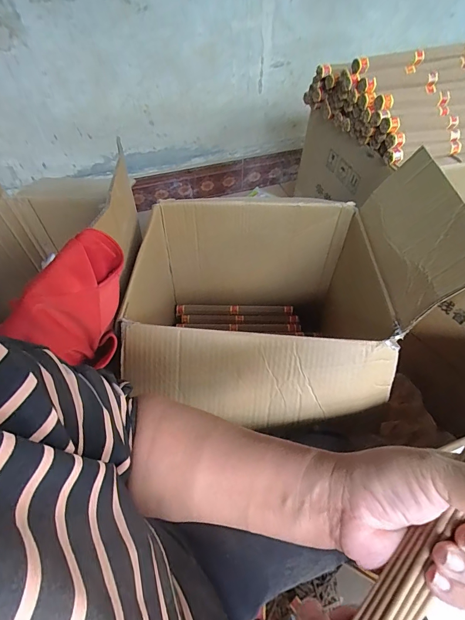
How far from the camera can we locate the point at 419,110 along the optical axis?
0.759m

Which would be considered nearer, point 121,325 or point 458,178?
point 121,325

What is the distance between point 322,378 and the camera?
497 mm

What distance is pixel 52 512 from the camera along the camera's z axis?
156 millimetres

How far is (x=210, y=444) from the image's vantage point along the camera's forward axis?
252 mm

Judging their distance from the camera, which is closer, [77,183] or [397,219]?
[397,219]

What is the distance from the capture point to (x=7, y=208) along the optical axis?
2.447 feet

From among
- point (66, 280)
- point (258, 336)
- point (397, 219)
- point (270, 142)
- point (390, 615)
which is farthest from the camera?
point (270, 142)

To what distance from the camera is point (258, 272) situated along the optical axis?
0.835 meters

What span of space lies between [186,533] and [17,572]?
0.260 m

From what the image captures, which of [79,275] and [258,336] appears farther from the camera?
[258,336]

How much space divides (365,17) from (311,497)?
1.449 meters

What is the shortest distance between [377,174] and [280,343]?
0.580 meters

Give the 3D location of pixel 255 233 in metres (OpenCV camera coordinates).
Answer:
(0.052, -0.171, 0.755)

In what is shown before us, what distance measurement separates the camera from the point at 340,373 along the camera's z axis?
1.633ft

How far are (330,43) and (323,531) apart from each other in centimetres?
142.4

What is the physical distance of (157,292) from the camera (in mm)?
704

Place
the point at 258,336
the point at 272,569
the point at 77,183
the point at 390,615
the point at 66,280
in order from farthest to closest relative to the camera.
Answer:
the point at 77,183
the point at 258,336
the point at 66,280
the point at 272,569
the point at 390,615

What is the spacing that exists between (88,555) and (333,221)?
0.703 meters

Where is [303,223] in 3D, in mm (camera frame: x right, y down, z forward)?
(154, -186, 727)

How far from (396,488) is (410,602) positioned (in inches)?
2.18

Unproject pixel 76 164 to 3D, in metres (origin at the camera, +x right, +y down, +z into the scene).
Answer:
(-0.524, -0.489, 1.132)

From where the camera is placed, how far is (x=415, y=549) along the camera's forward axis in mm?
185
